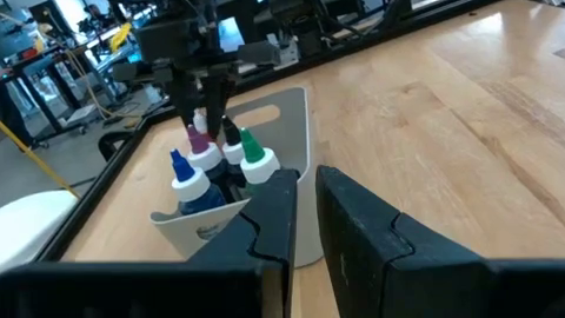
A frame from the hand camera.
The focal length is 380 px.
Operator: If the end effector should aim straight at the small bottle at (199, 194), what in-plane move is needed, in centimetres? Tell me briefly.
Robot: I'd say 6.2 cm to the left and 10.5 cm down.
Operator: Would the gripper still be short of the small bottle at (199, 194) after advancing 8.9 cm in the direction it points?
Robot: Yes
